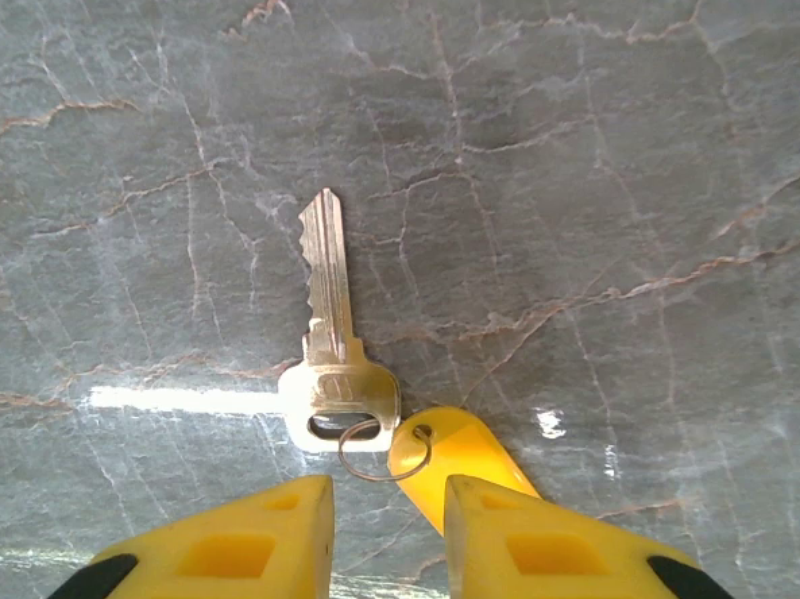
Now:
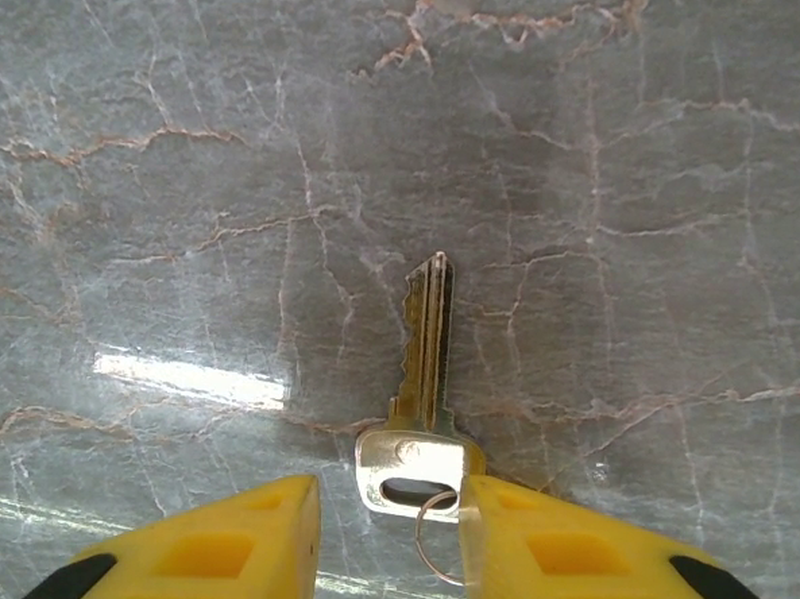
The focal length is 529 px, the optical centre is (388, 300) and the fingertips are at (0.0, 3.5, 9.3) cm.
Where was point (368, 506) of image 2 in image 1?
[301, 448]
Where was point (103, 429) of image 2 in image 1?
[43, 404]
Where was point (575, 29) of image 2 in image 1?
out of view
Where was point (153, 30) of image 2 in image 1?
[40, 13]
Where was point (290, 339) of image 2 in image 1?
[204, 290]
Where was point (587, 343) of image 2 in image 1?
[474, 259]
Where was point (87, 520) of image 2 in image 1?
[39, 500]
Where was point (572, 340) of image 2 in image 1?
[460, 258]
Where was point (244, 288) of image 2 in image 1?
[156, 246]
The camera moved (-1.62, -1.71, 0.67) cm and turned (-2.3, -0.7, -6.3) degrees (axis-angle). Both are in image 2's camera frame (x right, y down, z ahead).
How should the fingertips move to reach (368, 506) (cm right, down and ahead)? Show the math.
In image 1: (301, 448)
Lens distortion: small
With the camera's turn undone = (301, 448) rotated by (2.3, 0.7, 6.3) degrees = (294, 415)
Disparity in y = 415 - 506 = -91 px
Pixels from centre = 415 - 300 = 115 px
Depth = (focal length * move down - pixels from centre * move ahead) / disparity = (529 * (-1.71) - 115 * 0.67) / (-91) = (-904.59 - 77.05) / (-91) = -981.64 / (-91) = 10.8 cm
Right of the camera = (x - centre x) * depth / focal length = (368 - 388) * 10.8 / 529 = -0.4 cm
Down from the camera = (y - centre y) * depth / focal length = (506 - 300) * 10.8 / 529 = 4.2 cm
Offset = (right, down, depth) - fingertips = (-0.4, 4.2, 10.8) - (0.0, 3.5, 9.3) = (-0.4, 0.7, 1.5) cm
Would the fingertips close on that exact spot? maybe
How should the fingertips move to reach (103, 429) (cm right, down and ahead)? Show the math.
In image 1: (43, 404)
Lens distortion: small
With the camera's turn undone = (43, 404) rotated by (2.3, 0.7, 6.3) degrees = (46, 344)
Disparity in y = 344 - 429 = -85 px
Pixels from centre = 344 - 300 = 44 px
Depth = (focal length * move down - pixels from centre * move ahead) / disparity = (529 * (-1.71) - 44 * 0.67) / (-85) = (-904.59 - 29.48) / (-85) = -934.07 / (-85) = 11.0 cm
Right of the camera = (x - centre x) * depth / focal length = (103 - 388) * 11.0 / 529 = -5.9 cm
Down from the camera = (y - centre y) * depth / focal length = (429 - 300) * 11.0 / 529 = 2.7 cm
Offset = (right, down, depth) - fingertips = (-5.9, 2.7, 11.0) - (0.0, 3.5, 9.3) = (-5.9, -0.8, 1.7) cm
Would the fingertips close on that exact spot? no
